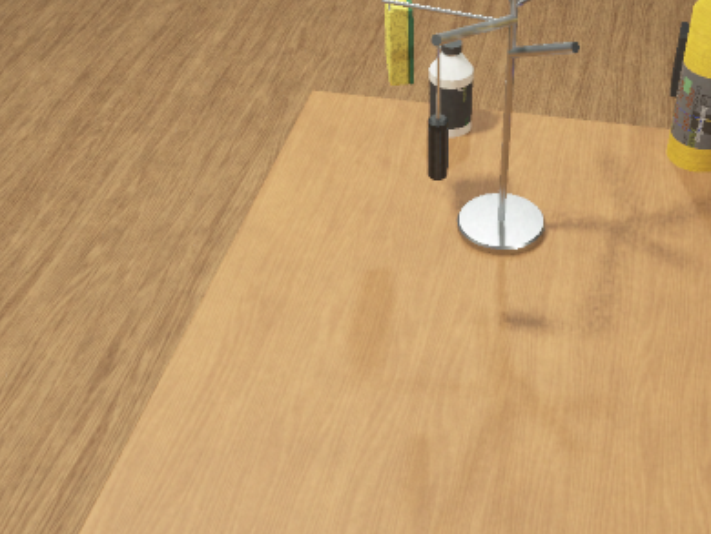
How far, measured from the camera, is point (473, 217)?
4.523ft

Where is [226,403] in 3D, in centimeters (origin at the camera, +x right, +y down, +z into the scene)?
(-14.5, 15.5, 117.4)

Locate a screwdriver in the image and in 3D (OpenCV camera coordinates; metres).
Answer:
(438, 132), at (0.088, -0.143, 1.082)

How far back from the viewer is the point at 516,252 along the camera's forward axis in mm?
1337

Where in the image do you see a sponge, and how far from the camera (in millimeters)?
[400,37], 1228 millimeters

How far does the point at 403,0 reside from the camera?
1.221 meters

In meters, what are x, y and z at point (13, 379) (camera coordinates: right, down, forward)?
(-0.721, 0.239, 2.225)

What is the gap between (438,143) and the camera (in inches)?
42.93

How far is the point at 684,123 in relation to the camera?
141.9 centimetres

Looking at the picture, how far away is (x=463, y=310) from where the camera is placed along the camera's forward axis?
1266mm

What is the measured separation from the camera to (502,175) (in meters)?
1.320

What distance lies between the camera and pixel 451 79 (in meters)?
1.479
